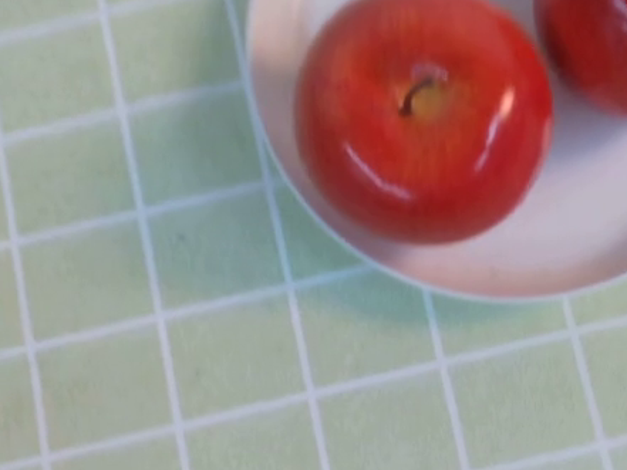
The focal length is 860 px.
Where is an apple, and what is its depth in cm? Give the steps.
Pixel: (425, 105)
Edge pixels: (308, 46), (537, 177)
Apparent span = √((537 − 308)² + (177 − 46)²) = 264 px
True span ≈ 7.7 cm
Depth = focal length × true span ÷ apparent span = 860 × 7.7 ÷ 264 = 25.1 cm
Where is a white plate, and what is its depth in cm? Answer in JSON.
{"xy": [624, 188], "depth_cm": 30.7}
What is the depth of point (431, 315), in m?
0.305
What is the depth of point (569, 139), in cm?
31.1
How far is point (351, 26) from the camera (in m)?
0.242
